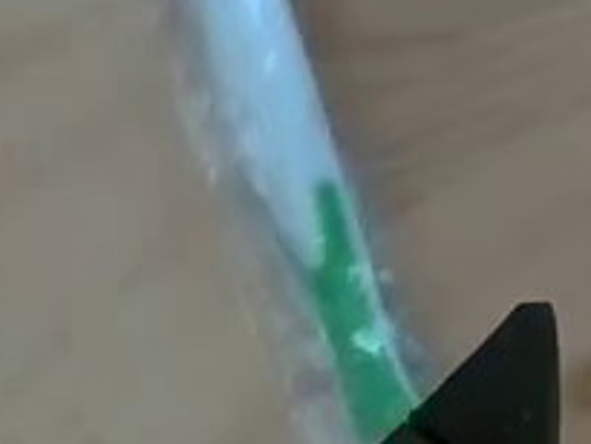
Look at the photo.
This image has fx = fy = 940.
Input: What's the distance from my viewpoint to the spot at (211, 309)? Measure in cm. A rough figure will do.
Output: The distance from the camera to the spot at (211, 309) is 15 cm.
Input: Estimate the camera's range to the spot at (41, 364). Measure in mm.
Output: From the lens, the spot at (41, 364) is about 161 mm away.
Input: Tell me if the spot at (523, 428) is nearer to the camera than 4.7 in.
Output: yes
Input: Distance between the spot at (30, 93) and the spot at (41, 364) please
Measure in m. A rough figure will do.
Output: Straight-line distance, the spot at (30, 93) to the spot at (41, 364): 0.04 m.
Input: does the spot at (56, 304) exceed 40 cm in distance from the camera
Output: no
